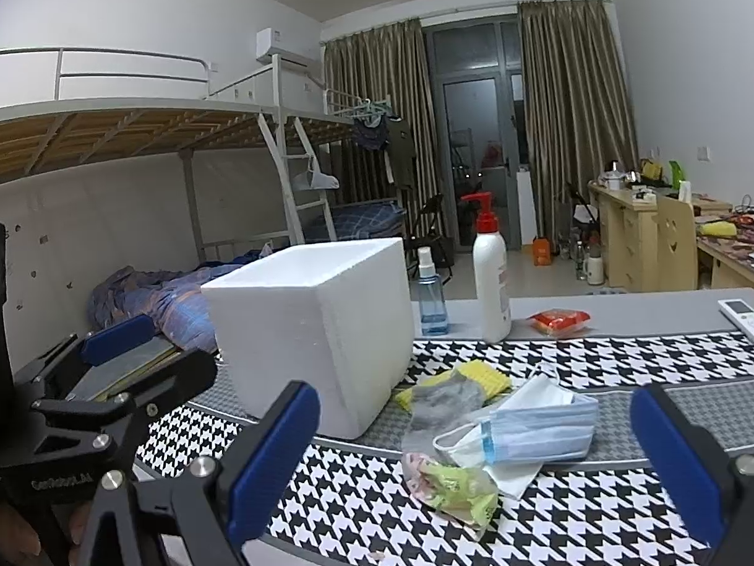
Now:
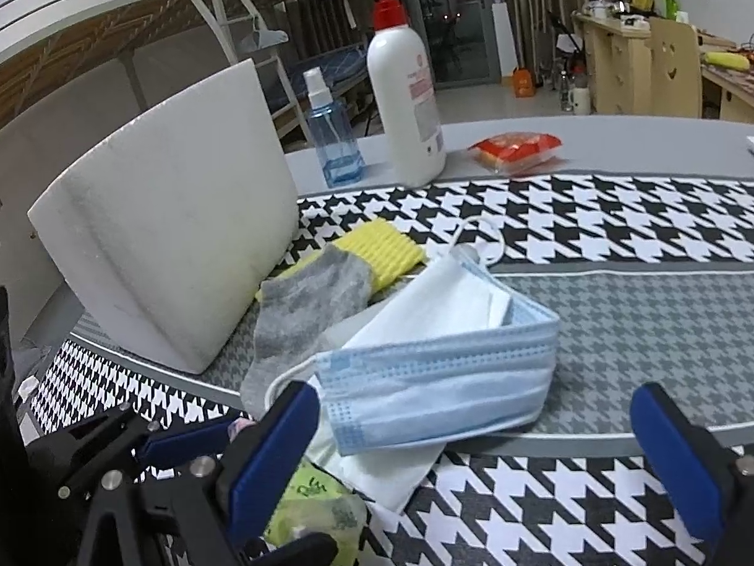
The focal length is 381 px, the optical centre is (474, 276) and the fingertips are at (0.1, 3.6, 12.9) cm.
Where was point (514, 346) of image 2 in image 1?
[580, 413]
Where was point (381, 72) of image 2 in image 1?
[482, 264]
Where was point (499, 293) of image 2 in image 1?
[566, 393]
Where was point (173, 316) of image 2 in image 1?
[353, 396]
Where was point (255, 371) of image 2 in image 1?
[411, 437]
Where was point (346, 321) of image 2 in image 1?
[475, 411]
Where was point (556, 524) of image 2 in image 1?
[602, 497]
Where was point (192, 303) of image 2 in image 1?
[365, 391]
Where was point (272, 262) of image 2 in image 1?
[398, 379]
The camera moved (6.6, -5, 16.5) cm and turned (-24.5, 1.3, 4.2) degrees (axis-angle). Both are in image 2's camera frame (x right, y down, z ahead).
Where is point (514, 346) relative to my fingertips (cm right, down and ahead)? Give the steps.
Same point in image 1: (580, 413)
Lens distortion: too large to triangulate
Depth ≈ 14.1 cm
Right of the camera = (x − centre x) × depth / focal length = (514 − 474) × 14.1 / 381 = 1.5 cm
Down from the camera = (y − centre y) × depth / focal length = (346 − 276) × 14.1 / 381 = 2.6 cm
Offset = (right, down, depth) − fingertips = (1.5, 2.6, 14.1) − (0.1, 3.6, 12.9) = (1.4, -1.0, 1.2) cm
Is that point where the fingertips would close? maybe
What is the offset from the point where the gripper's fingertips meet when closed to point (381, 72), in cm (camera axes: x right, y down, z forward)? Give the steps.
Same point in image 1: (482, 264)
Lens distortion: too large to triangulate
Depth ≈ 26.7 cm
Right of the camera ≈ -7.4 cm
Down from the camera ≈ -16.3 cm
Offset = (right, down, depth) − fingertips = (-7.4, -16.3, 26.7) − (0.1, 3.6, 12.9) = (-7.5, -19.9, 13.8) cm
Is that point where the fingertips would close? no
